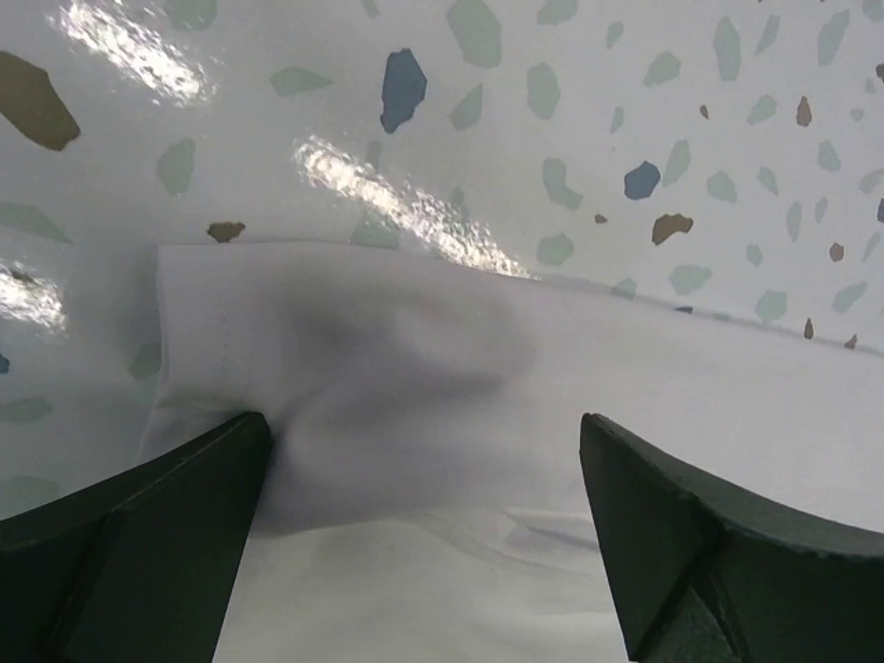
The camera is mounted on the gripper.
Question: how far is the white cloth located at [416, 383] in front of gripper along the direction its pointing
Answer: Approximately 0.7 inches.

